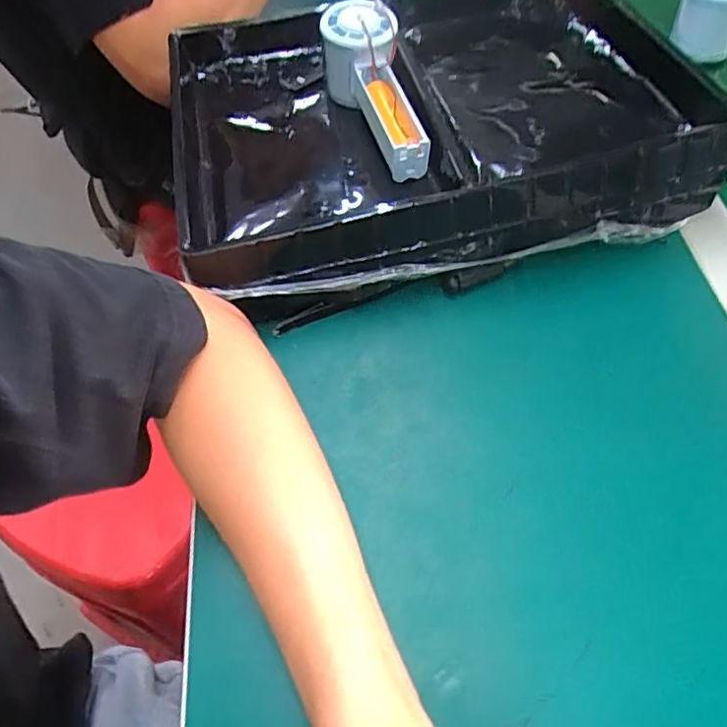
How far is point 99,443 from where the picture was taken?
0.284 m

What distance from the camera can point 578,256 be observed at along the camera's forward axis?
42.5 cm

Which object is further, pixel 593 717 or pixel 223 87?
pixel 223 87

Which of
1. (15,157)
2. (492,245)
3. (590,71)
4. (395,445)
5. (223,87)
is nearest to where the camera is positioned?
(395,445)

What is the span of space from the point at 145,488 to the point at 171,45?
47.7cm

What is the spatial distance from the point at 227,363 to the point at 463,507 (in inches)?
6.09

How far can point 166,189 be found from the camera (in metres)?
0.870

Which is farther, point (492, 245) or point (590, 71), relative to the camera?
point (590, 71)

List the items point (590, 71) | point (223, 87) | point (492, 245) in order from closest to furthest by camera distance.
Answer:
point (492, 245) < point (590, 71) < point (223, 87)

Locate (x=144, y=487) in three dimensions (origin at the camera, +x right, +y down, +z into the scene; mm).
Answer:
(-258, 146, 722)

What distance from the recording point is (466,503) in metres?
0.348

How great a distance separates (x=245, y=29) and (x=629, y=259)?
39.4 cm

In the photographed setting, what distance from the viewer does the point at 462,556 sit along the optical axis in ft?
1.074

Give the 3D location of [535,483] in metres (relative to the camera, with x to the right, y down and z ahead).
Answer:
(0.101, 0.070, 0.355)

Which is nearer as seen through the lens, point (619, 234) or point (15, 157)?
point (619, 234)

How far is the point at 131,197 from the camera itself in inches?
37.20

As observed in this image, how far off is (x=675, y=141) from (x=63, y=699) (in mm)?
567

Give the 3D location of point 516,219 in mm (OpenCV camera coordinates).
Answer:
(101, -95, 397)

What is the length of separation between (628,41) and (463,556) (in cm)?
49.9

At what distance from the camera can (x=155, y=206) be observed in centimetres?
93.8

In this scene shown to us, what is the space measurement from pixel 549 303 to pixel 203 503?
0.846 ft

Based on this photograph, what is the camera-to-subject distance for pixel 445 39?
0.539 meters

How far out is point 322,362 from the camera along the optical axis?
0.400m
